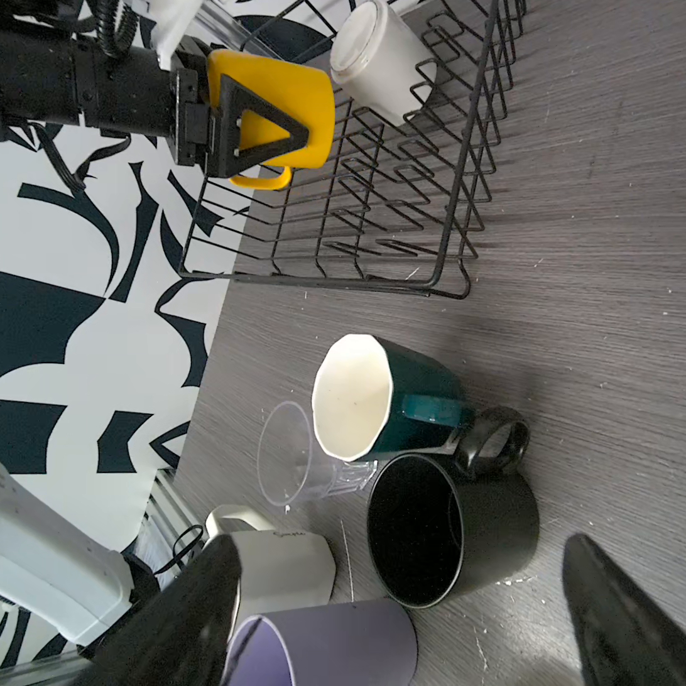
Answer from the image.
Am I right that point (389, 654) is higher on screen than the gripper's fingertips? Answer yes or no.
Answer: No
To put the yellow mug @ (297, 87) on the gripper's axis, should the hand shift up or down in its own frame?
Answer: Up
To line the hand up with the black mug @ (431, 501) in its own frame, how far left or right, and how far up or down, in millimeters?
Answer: Right by 17 millimeters, down by 176 millimeters
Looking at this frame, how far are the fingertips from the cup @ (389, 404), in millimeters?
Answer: About 181 millimeters
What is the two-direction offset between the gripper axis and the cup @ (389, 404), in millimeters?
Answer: Left by 14 millimeters, down by 86 millimeters
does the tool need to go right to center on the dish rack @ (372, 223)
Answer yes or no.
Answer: No
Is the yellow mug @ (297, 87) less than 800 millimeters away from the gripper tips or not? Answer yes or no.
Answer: Yes
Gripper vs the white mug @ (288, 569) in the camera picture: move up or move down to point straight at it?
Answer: Down
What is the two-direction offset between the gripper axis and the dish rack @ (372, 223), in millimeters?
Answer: Left by 44 millimeters, down by 45 millimeters
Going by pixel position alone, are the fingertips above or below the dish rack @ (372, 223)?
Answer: Below
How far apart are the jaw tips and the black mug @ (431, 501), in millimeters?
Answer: About 243 millimeters
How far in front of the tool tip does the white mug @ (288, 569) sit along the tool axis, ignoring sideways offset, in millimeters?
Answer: About 175 millimeters
